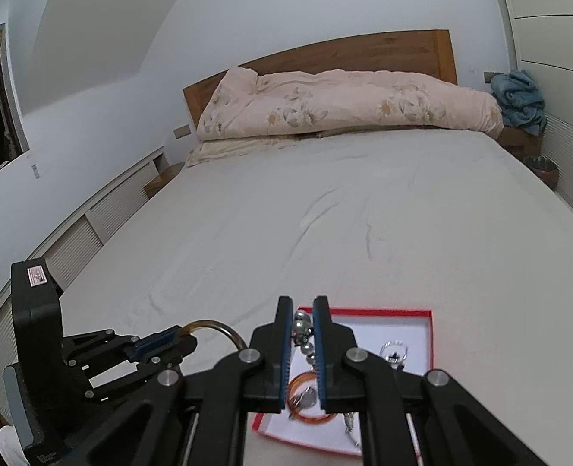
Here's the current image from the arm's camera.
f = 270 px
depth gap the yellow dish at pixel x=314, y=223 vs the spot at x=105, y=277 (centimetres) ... Yellow dish not found.
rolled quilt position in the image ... x=350, y=108
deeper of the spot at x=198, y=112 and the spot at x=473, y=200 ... spot at x=198, y=112
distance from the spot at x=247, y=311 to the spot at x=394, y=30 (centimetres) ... 168.0
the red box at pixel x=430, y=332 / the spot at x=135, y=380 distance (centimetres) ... 34.8
